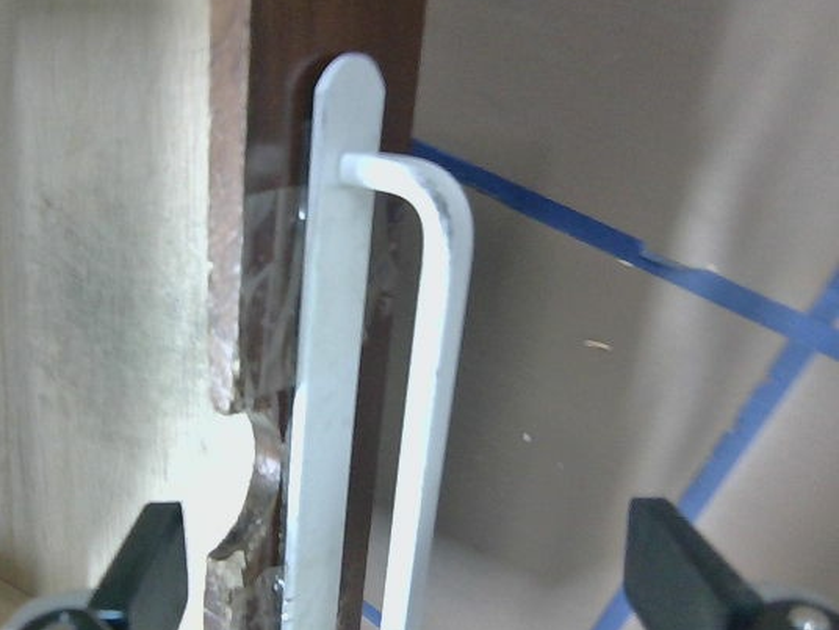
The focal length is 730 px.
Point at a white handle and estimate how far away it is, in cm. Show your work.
Position in the image: (349, 171)
Opposite edges: (297, 382), (452, 393)
Size in pixels = sqrt((452 - 297)^2 + (393 - 382)^2) = 155 px
Physical size: about 3.6 cm
Distance from the camera = focal length * physical size / size in pixels = 730 * 3.6 / 155 = 17.0 cm
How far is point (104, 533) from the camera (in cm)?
30.9
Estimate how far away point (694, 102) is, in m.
0.255
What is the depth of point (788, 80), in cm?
23.8
